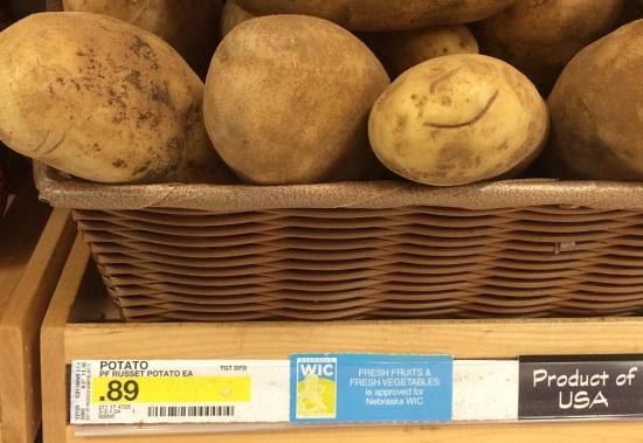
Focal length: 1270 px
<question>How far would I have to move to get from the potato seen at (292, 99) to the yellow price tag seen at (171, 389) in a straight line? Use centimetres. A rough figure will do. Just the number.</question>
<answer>17</answer>
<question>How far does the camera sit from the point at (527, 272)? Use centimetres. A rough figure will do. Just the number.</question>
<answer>67</answer>
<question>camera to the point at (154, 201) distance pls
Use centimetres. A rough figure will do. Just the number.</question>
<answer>61</answer>
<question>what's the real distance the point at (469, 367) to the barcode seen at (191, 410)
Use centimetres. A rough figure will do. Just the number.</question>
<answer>15</answer>
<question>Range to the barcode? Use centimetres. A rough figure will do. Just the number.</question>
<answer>67</answer>
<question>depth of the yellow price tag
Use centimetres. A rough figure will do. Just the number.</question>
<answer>66</answer>
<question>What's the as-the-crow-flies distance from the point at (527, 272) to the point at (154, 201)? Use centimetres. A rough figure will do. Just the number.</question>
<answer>20</answer>
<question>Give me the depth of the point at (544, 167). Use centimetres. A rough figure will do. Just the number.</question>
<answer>68</answer>
